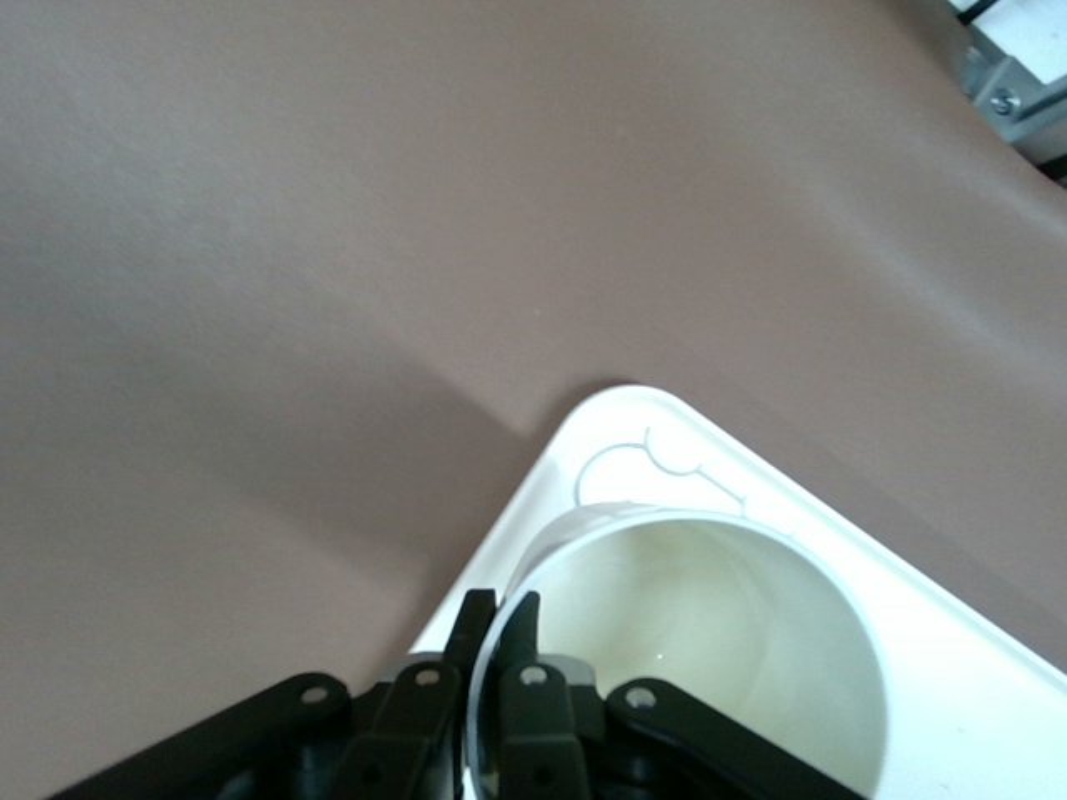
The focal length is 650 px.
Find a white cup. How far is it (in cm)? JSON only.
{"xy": [706, 600], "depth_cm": 18.5}
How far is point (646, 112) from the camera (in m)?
0.26
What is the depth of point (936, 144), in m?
0.28
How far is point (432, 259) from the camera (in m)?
0.25
